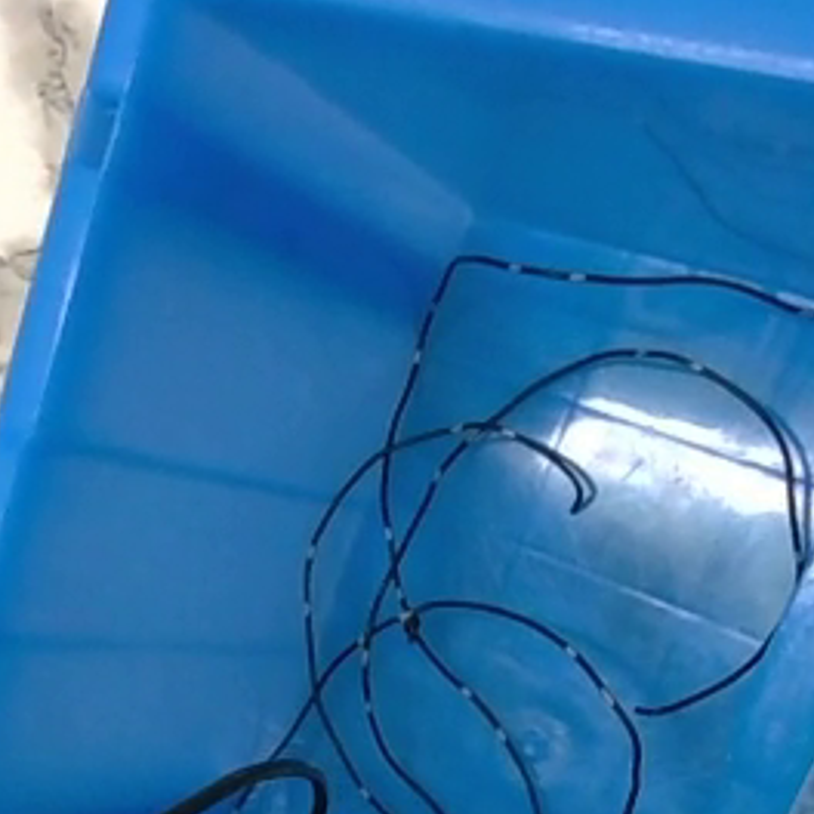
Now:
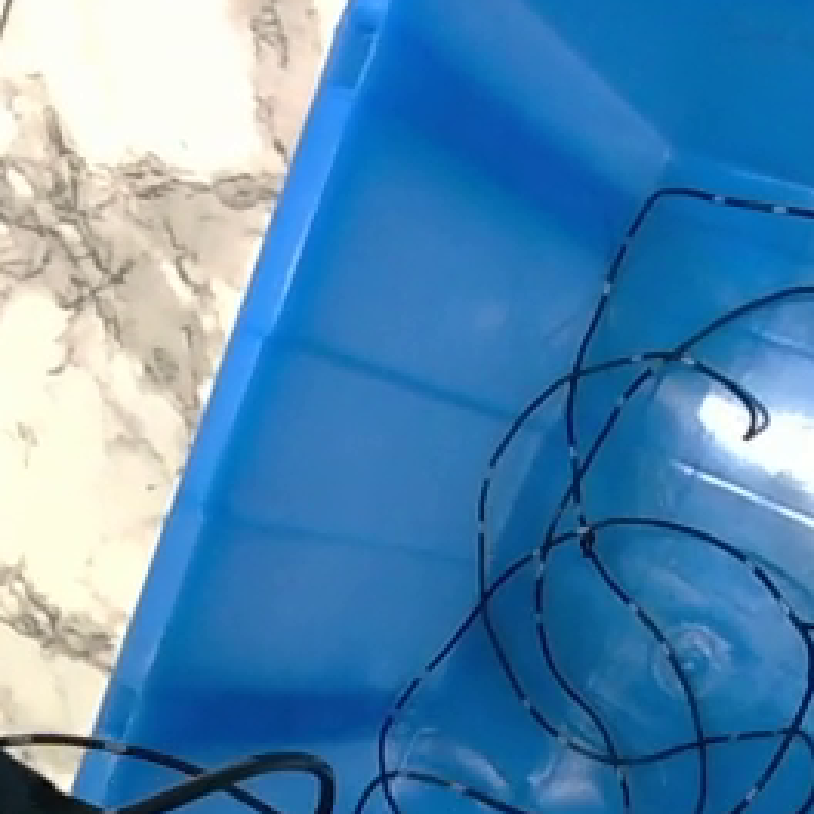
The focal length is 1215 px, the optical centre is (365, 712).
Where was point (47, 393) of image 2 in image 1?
out of view
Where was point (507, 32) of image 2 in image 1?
[270, 101]
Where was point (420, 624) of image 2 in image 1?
[246, 721]
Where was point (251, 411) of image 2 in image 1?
[16, 523]
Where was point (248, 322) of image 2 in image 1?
[4, 427]
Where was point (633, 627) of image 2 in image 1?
[467, 713]
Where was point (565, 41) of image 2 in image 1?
[337, 108]
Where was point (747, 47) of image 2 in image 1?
[519, 113]
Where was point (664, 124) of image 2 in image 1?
[458, 188]
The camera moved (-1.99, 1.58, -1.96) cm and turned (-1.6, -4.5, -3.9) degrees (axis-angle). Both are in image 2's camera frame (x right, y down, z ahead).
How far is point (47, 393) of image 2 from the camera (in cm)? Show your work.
Match in image 1: out of view, so can't triangulate
Estimated depth ≈ 43.7 cm
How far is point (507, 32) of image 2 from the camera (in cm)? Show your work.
Match in image 1: (270, 101)
Lens distortion: too large to triangulate
Estimated depth ≈ 23.4 cm
